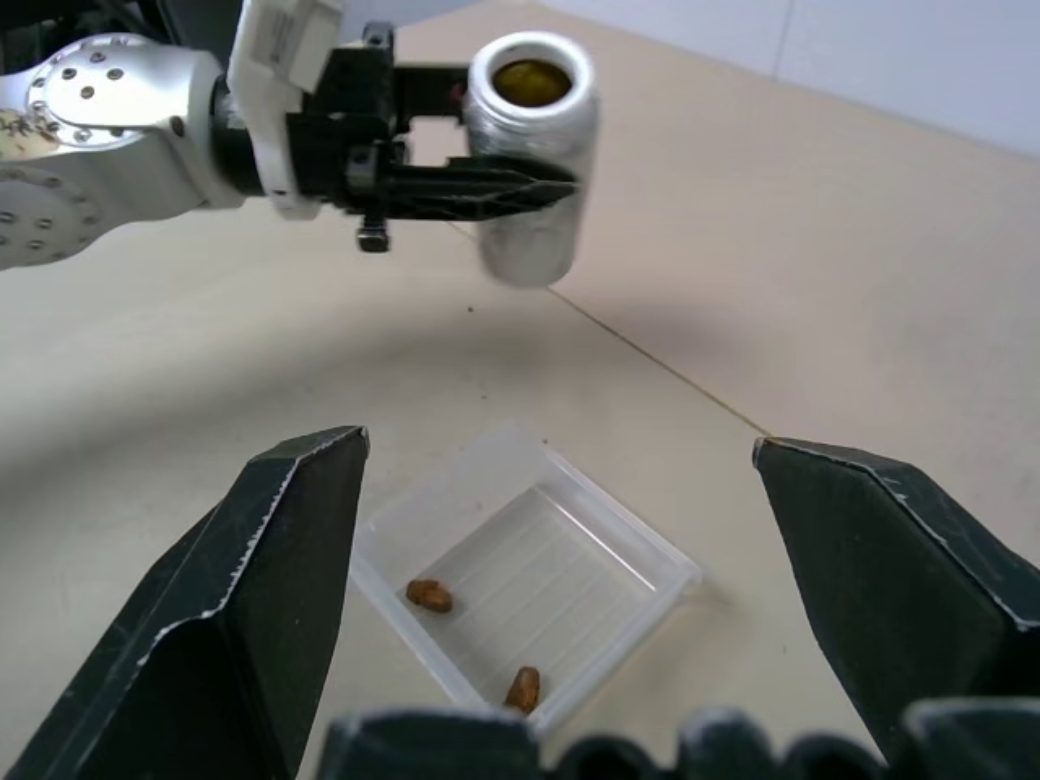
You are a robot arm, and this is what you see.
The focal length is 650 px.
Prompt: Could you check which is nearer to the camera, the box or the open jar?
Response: the open jar

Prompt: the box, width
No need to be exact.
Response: approximately 12 cm

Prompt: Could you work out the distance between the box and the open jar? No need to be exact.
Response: approximately 17 cm

